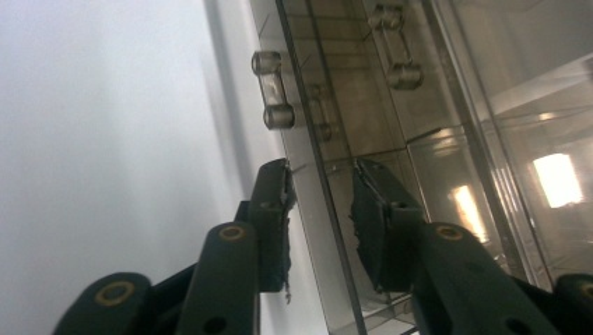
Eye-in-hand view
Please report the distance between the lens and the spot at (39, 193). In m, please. 0.138
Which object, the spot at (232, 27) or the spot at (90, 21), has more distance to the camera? spot at (232, 27)
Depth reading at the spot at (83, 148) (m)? 0.147
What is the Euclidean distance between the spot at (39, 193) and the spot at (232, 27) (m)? 0.136
